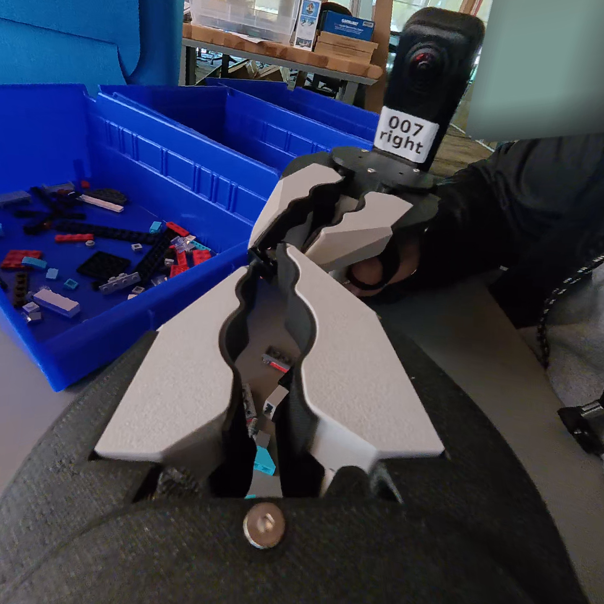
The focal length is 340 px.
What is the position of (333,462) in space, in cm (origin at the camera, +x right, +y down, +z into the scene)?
(0.6, 3.3, 7.1)

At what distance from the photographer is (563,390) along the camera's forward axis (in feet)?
1.001

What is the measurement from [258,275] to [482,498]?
113 mm

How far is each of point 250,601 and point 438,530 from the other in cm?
2.8

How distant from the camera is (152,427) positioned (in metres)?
0.066

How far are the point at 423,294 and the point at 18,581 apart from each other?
1.255 feet

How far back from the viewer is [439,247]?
0.349m

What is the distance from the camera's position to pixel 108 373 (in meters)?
0.076

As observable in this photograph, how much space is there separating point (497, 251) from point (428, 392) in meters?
0.366

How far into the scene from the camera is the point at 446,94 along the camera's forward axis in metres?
0.212

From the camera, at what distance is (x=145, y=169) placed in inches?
13.52

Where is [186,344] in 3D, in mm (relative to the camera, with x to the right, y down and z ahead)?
(-31, 11, 86)

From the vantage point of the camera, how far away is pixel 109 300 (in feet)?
0.839

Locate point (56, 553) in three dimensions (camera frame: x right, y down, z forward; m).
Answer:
(-0.035, 0.035, 0.044)

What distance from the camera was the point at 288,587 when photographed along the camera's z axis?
45 millimetres

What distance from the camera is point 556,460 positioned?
0.263 meters
